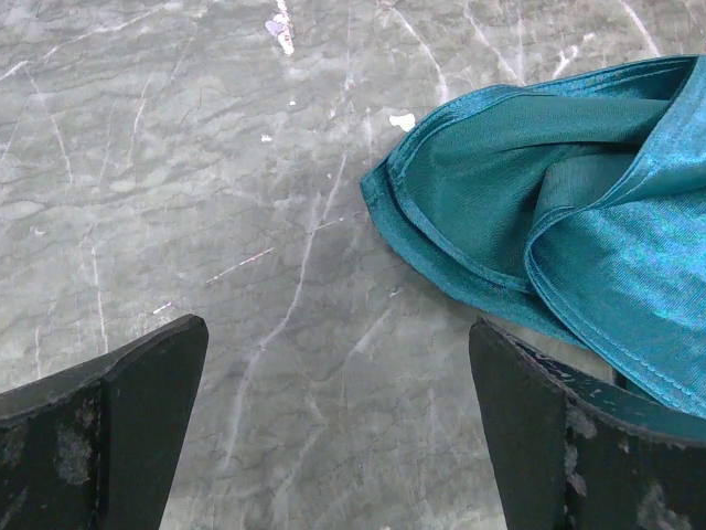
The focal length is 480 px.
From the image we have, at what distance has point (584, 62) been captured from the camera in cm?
24.3

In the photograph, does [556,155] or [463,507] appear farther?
[556,155]

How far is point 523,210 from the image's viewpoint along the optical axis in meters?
0.194

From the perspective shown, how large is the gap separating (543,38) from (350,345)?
0.628 feet

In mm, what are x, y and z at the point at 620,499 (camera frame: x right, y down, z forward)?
(37, 32, 65)

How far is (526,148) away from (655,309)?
77 mm

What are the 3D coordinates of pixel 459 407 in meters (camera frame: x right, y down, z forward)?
(0.039, 0.053, 0.174)

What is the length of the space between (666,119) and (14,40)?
276mm

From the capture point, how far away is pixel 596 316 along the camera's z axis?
167 mm

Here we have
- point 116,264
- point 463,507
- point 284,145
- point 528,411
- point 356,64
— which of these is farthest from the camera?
point 356,64

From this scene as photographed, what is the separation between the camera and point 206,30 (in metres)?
0.230

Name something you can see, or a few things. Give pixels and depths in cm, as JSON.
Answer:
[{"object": "napkin", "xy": [639, 221], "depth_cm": 16.7}]

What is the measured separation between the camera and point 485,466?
0.550 ft

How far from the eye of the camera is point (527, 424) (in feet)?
0.323

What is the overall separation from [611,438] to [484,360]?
6.5 centimetres

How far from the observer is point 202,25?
0.756ft

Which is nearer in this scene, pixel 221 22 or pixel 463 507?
pixel 463 507

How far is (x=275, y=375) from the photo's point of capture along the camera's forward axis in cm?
17.3
